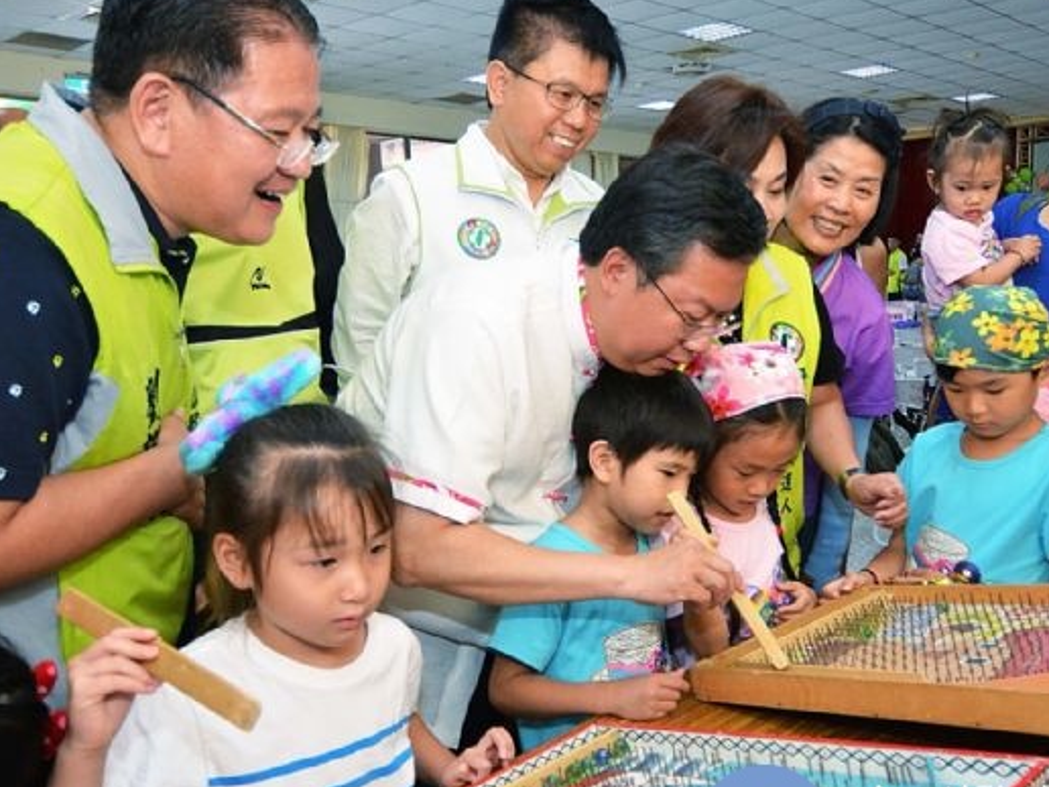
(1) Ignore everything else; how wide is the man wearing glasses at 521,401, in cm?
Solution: approx. 55.4 centimetres
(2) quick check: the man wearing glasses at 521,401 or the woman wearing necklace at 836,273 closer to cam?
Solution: the man wearing glasses
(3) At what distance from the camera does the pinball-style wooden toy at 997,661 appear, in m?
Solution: approx. 2.190 metres
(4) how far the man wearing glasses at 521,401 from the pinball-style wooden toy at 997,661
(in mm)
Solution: approx. 698 millimetres
